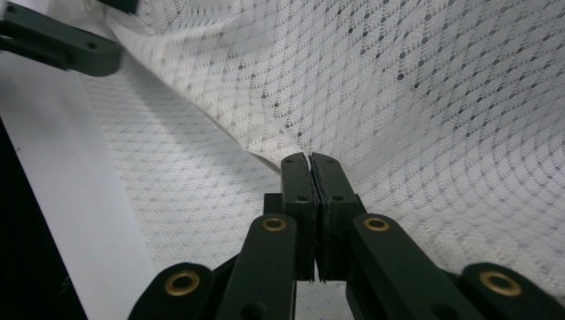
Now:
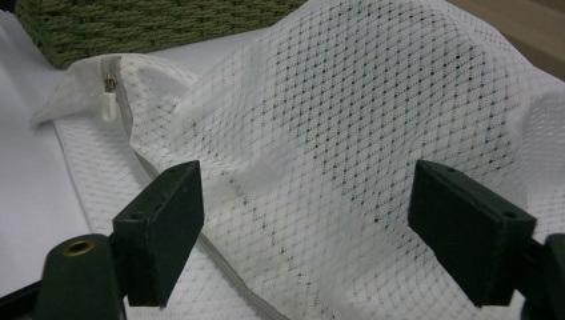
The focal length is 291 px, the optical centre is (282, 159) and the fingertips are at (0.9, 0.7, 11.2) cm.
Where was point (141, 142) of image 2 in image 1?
[122, 23]
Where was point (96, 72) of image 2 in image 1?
out of view
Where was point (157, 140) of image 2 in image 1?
[143, 23]
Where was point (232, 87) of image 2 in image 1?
out of view
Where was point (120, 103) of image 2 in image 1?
out of view
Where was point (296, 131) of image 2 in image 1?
out of view
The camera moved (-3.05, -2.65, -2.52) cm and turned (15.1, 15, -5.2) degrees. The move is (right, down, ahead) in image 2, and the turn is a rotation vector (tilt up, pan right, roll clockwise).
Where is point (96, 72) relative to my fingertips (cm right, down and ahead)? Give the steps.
In image 1: out of view, so can't triangulate
Estimated depth ≈ 18.2 cm
Right of the camera = (x - centre x) × depth / focal length = (96 - 282) × 18.2 / 291 = -11.6 cm
Down from the camera = (y - centre y) × depth / focal length = (72 - 159) × 18.2 / 291 = -5.4 cm
From the fingertips = (right, down, depth) - fingertips = (-11.6, -5.4, 18.2) - (0.9, 0.7, 11.2) = (-12.5, -6.1, 7.0) cm
Between the fingers? no
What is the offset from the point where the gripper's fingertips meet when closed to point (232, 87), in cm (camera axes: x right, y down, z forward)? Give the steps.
In image 1: out of view, so can't triangulate
Estimated depth ≈ 18.2 cm
Right of the camera = (x - centre x) × depth / focal length = (232 - 282) × 18.2 / 291 = -3.1 cm
Down from the camera = (y - centre y) × depth / focal length = (87 - 159) × 18.2 / 291 = -4.5 cm
From the fingertips = (right, down, depth) - fingertips = (-3.1, -4.5, 18.2) - (0.9, 0.7, 11.2) = (-4.0, -5.2, 7.0) cm
Between the fingers? no
